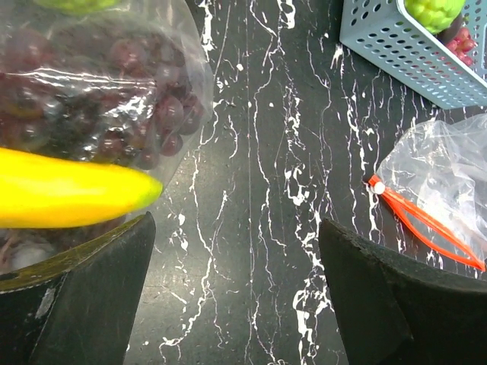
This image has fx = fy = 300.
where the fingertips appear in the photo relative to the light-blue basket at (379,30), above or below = Below
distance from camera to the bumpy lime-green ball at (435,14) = 30cm
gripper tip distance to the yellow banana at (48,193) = 9cm
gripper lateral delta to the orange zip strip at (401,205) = Right 22cm
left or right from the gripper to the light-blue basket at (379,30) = Right
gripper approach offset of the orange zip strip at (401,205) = 15cm
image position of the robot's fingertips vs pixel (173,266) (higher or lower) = Higher
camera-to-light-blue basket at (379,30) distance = 32cm
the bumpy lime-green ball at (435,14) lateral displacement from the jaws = Right 20cm
